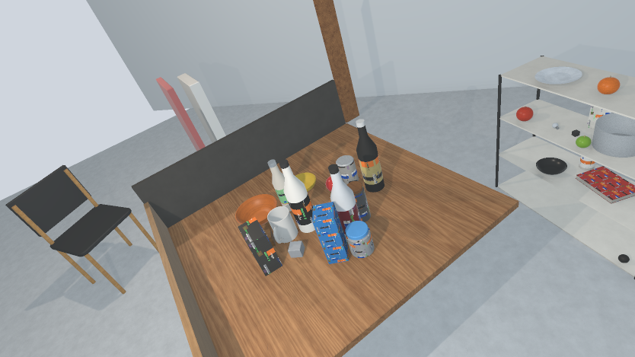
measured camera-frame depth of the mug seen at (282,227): 4 ft
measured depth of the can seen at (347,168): 5 ft
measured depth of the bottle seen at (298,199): 4 ft
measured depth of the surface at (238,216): 5 ft
